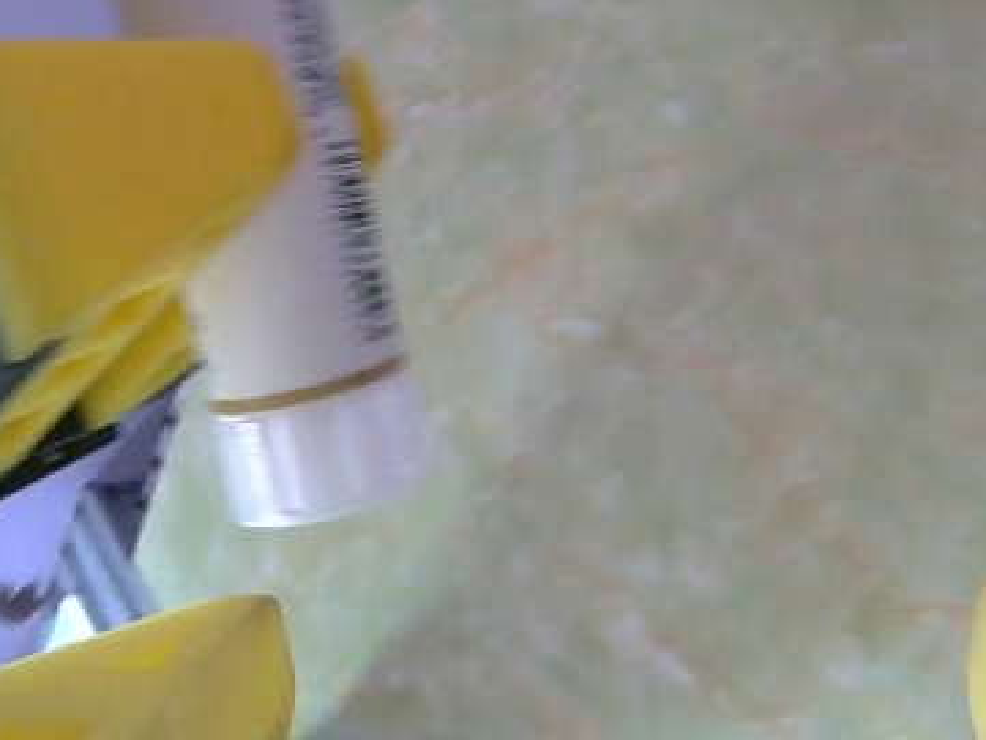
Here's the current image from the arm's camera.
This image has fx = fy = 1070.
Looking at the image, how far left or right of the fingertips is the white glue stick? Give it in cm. 3.7 left
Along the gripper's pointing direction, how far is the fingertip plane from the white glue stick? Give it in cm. 3.7
